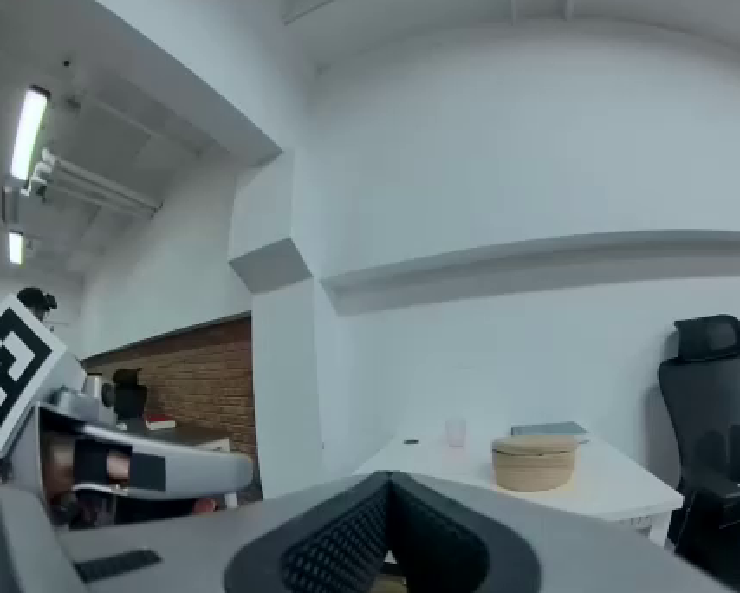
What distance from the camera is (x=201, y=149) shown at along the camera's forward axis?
244.1cm

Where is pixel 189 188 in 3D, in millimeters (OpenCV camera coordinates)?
(-1754, -1113, 2287)

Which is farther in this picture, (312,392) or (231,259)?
(231,259)

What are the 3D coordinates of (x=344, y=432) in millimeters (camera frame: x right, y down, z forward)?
(-131, 641, 1128)

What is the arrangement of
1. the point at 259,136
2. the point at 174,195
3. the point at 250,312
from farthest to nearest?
the point at 174,195, the point at 250,312, the point at 259,136

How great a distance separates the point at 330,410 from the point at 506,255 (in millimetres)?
1024

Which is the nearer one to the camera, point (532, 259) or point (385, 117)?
point (532, 259)

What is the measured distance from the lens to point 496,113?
1.070 m

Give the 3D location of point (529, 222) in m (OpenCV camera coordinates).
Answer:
(0.597, -0.299, 0.898)

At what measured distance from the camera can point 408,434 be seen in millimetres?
1038

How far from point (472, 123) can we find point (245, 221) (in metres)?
1.194

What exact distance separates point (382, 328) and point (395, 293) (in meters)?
0.176

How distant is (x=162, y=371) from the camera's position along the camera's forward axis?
6.849 ft

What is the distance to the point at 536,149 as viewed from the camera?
0.953 metres

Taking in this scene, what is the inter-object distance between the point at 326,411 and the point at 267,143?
1.377m

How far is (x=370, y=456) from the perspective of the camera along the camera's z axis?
1.081 metres

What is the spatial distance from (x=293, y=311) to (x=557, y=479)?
1.176 m

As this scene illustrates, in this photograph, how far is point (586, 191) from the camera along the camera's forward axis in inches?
32.67

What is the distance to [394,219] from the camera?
1.139 meters

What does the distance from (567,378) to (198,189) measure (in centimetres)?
301.5

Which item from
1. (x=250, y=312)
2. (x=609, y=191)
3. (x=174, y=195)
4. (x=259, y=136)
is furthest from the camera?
(x=174, y=195)

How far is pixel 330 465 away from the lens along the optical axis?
3.260 ft

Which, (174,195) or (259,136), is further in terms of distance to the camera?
(174,195)
